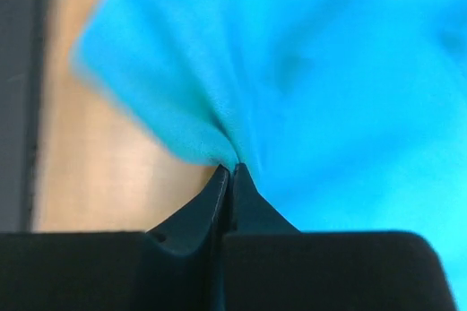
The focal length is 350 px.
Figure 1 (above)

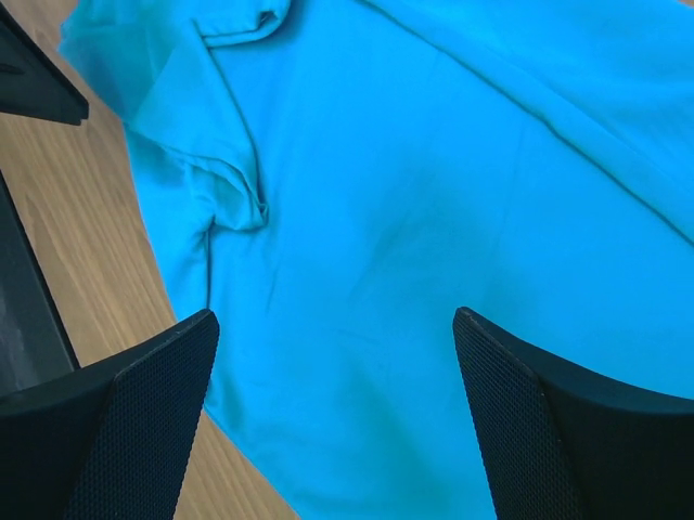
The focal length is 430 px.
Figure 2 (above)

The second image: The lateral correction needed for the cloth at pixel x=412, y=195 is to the right.
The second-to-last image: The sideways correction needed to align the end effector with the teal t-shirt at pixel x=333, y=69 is five centimetres to the right.
